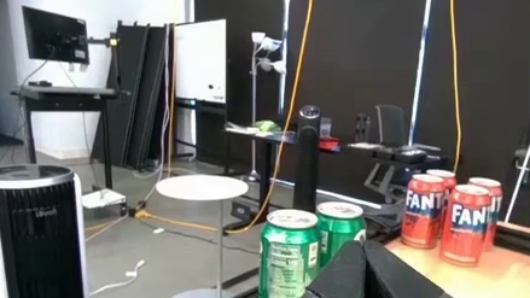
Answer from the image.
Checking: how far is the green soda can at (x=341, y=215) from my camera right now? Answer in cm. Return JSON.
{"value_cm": 43.1}
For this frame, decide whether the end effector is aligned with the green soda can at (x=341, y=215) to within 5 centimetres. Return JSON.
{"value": false}
